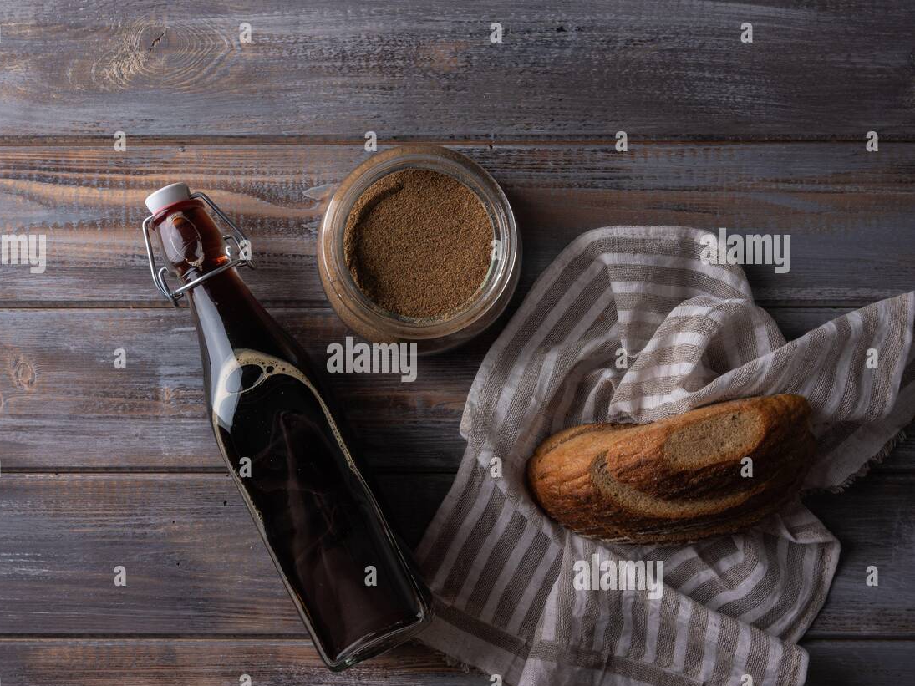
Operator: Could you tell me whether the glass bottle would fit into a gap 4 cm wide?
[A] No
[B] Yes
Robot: A
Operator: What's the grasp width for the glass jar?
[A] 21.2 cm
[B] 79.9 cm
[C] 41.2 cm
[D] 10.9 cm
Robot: D
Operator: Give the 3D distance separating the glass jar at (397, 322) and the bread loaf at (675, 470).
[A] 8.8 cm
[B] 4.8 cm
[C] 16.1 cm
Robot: C
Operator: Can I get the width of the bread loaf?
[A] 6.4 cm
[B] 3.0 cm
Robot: A
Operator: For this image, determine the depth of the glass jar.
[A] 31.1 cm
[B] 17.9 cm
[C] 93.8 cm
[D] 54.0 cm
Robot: D
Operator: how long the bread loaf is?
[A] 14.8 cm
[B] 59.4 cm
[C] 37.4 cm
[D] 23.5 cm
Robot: A
